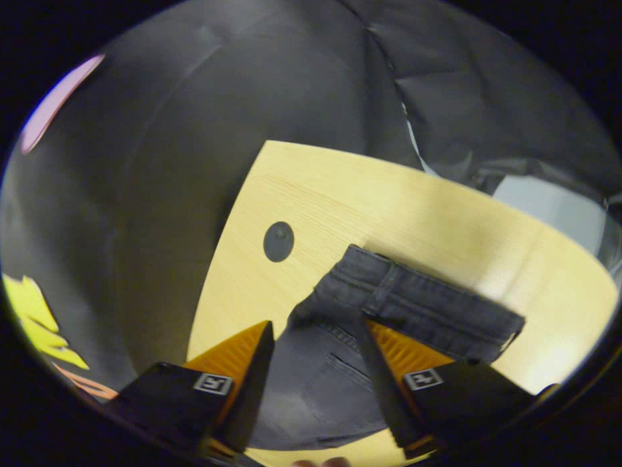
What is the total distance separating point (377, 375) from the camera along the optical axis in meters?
0.076

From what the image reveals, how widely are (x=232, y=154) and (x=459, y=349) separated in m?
0.400

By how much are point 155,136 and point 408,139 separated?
0.679 metres

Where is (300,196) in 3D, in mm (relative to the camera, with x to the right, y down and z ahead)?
(-13, -52, 266)

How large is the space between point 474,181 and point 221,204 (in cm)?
90.4

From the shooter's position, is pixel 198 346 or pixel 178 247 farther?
pixel 198 346

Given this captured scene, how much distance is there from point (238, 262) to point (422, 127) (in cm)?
67.2

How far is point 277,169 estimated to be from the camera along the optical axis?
308 mm

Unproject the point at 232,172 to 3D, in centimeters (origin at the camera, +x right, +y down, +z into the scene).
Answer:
(-13.4, -11.8, 33.2)

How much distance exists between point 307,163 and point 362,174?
9.0cm

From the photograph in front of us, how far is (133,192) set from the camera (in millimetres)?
215

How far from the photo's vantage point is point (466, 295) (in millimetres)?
120

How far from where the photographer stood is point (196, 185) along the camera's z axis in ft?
0.962

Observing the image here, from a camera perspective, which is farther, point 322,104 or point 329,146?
point 329,146

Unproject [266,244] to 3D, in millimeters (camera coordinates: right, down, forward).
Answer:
(-61, 16, 288)

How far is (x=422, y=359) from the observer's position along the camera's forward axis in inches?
3.01

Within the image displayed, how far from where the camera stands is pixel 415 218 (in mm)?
169

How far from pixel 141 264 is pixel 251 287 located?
19.4cm

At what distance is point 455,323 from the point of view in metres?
0.116

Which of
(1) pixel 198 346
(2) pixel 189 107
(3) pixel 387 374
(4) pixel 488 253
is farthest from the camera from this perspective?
(1) pixel 198 346

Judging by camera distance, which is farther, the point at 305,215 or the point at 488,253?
the point at 305,215

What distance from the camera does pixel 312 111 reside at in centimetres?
33.4

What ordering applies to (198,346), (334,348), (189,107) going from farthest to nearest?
(198,346) → (189,107) → (334,348)
